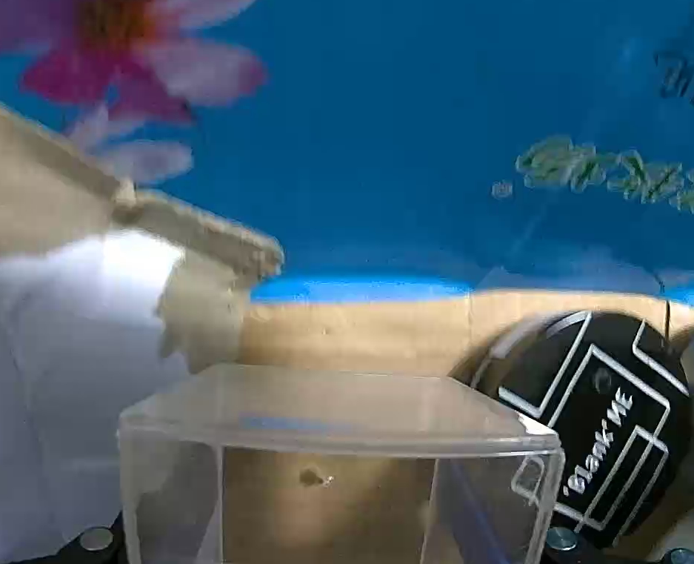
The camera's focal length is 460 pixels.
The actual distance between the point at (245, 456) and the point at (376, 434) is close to 9 cm.
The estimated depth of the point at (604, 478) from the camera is 11 cm.
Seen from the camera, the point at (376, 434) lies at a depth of 6 cm.
